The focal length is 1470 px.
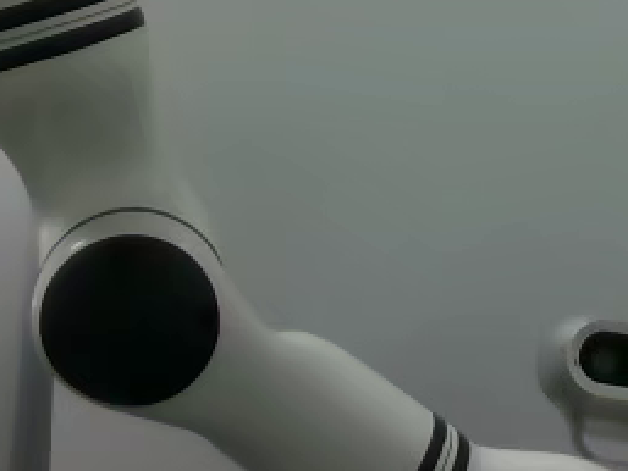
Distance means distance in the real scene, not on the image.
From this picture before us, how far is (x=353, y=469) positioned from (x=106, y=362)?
0.294 feet

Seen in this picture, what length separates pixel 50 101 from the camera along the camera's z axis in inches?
20.24

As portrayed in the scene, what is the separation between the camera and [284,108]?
2.669 ft

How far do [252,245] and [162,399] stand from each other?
12.39 inches

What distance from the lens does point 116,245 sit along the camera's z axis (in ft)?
1.652

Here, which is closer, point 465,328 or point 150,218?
point 150,218

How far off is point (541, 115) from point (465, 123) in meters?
0.042

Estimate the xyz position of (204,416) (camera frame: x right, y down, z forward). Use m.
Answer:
(-0.036, 0.060, 0.508)

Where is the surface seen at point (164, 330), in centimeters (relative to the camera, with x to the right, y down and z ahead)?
(-4.9, 3.1, 50.0)

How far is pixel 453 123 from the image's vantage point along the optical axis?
31.87 inches

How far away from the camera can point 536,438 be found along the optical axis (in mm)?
806

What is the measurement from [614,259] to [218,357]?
0.361 metres

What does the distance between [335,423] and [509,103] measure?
34.4 cm

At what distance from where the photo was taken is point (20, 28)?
50.8 cm

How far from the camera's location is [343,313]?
2.661 feet

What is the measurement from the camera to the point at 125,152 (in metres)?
0.523

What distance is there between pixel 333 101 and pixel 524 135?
107 mm

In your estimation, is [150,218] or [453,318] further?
[453,318]

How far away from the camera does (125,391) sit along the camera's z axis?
50.2cm

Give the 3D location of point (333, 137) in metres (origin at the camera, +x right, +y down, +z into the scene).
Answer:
(0.010, -0.053, 0.812)
